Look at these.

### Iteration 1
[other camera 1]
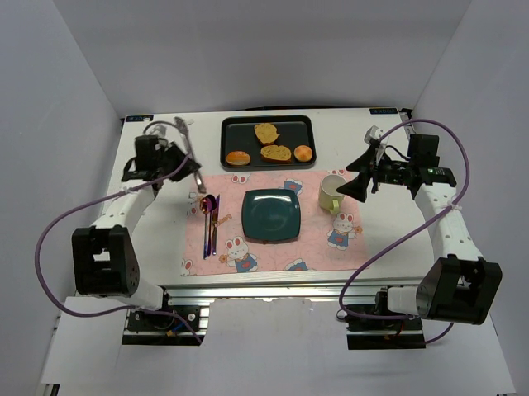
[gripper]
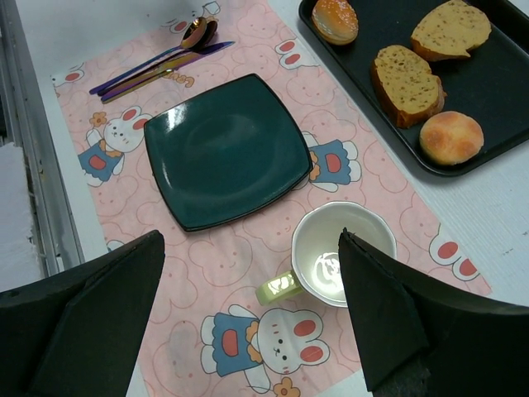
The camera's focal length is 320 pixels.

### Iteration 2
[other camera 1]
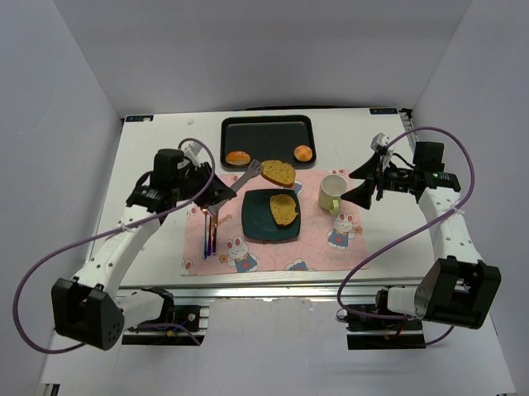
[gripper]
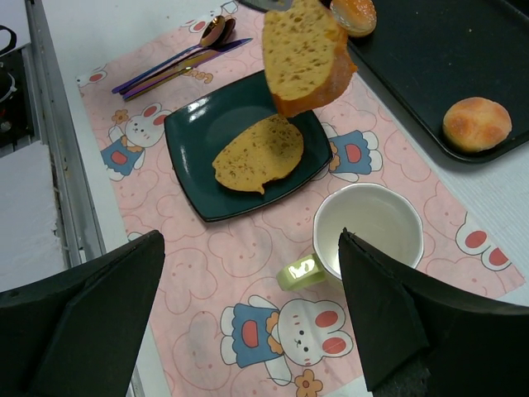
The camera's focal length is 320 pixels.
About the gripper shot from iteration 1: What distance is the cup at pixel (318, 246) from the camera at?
approximately 27 cm

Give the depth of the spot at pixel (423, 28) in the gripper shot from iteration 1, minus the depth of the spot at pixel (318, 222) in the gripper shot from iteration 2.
17 cm

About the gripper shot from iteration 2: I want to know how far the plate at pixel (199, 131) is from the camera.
approximately 42 cm

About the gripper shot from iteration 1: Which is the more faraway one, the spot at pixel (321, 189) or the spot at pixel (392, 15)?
the spot at pixel (392, 15)

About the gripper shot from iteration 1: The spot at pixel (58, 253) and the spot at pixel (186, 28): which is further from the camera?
the spot at pixel (186, 28)

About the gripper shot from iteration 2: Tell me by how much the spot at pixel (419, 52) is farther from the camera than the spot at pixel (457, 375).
approximately 36 cm

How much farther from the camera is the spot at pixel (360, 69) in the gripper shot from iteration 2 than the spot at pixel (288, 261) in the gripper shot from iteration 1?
7 cm

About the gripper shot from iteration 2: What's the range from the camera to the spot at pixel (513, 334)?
approximately 5 cm

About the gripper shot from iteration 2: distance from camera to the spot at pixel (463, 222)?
approximately 34 cm

